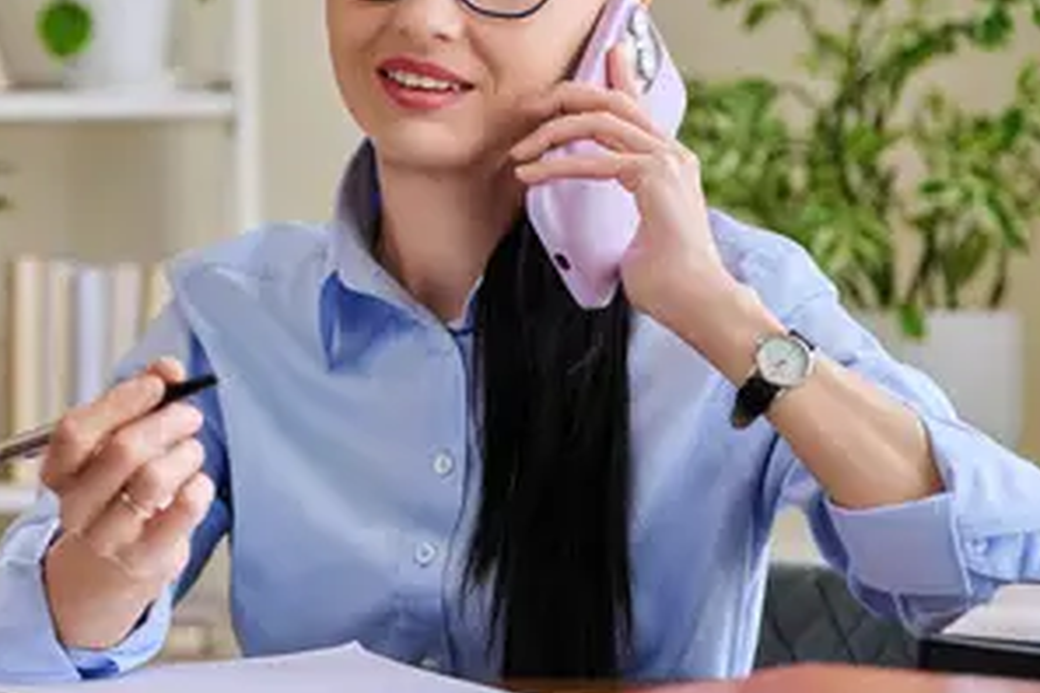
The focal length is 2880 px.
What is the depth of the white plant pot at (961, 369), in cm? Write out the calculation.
Edges: (859, 315), (1019, 315)
Real size ≈ 16.7 cm
Size in pixels = 1019 - 859 = 160 px
Depth = focal length × real size / size in pixels = 2880 × 16.7 / 160 = 300.6 cm
